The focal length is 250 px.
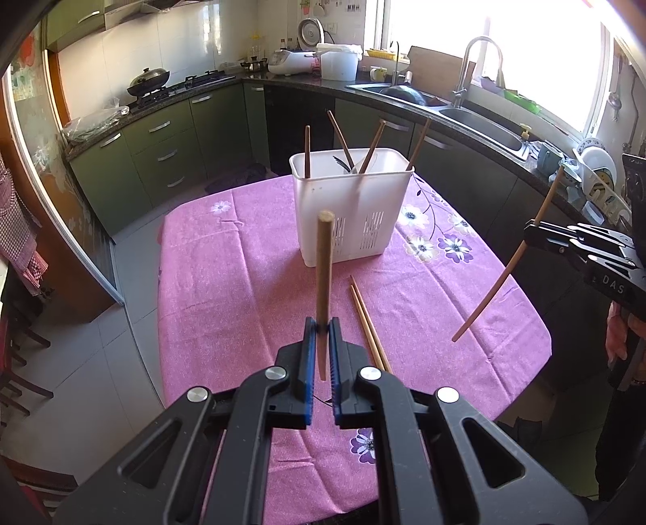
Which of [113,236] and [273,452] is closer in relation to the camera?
[273,452]

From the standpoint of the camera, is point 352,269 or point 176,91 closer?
point 352,269

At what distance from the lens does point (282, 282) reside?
0.36 metres

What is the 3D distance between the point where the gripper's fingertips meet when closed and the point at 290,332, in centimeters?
18.9

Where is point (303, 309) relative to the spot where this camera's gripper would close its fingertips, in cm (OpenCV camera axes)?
(-2.3, 2.5, 19.9)

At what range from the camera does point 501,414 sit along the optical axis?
0.729 ft

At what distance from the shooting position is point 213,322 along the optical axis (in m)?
0.31

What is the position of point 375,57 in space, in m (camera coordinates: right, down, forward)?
(0.336, -1.265, 1.095)

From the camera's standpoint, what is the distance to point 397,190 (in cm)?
28.6

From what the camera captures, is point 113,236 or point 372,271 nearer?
point 372,271

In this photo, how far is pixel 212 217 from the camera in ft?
1.46

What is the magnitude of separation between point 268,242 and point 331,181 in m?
0.19

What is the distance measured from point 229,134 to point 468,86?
1.57 metres

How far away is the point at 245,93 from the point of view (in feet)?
4.53

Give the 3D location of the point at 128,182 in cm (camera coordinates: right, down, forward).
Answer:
(-125.4, -53.9, 120.3)

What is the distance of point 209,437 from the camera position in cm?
5.7

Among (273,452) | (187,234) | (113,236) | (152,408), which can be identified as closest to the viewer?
(273,452)

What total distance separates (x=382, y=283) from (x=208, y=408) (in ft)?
1.07

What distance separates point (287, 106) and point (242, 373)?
1361 millimetres

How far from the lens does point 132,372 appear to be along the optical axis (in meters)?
0.85

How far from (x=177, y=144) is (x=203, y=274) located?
1470mm

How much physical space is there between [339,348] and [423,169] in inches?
35.79

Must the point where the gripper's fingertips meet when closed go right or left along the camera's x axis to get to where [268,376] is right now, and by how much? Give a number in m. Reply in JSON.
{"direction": "left", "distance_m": 0.017}

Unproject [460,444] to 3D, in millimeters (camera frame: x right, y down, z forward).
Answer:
(36, 46, 44)

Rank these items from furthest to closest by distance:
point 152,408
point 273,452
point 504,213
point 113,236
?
point 113,236 > point 152,408 > point 504,213 > point 273,452

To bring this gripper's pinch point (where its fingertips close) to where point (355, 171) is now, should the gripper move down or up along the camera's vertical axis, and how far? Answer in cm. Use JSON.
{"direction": "up", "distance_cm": 15.5}

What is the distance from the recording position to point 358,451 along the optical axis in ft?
0.71
